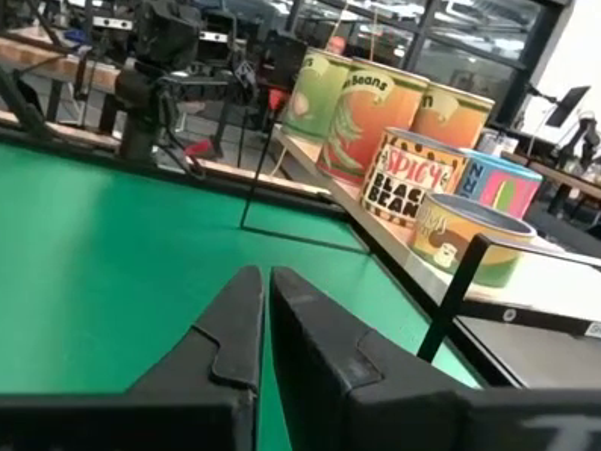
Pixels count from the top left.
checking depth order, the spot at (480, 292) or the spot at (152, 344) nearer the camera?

The spot at (480, 292)

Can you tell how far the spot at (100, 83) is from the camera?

60.9 inches

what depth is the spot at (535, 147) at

146.5 inches

